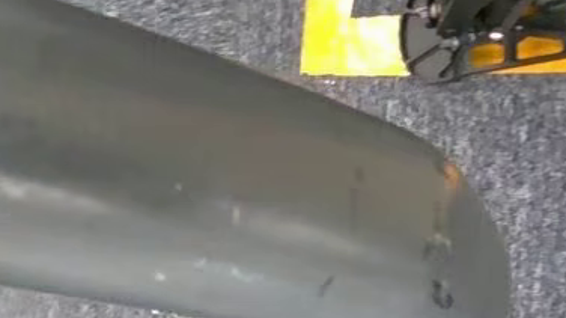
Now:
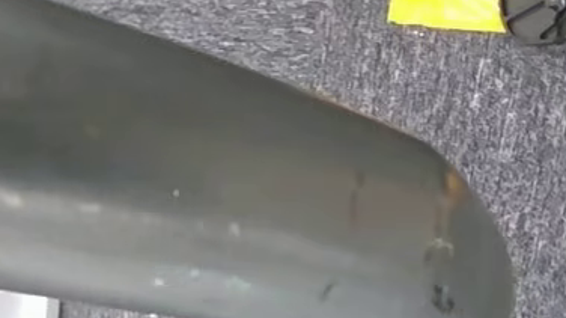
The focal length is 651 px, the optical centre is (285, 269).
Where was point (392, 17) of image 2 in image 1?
[304, 69]
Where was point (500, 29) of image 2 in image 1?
[403, 72]
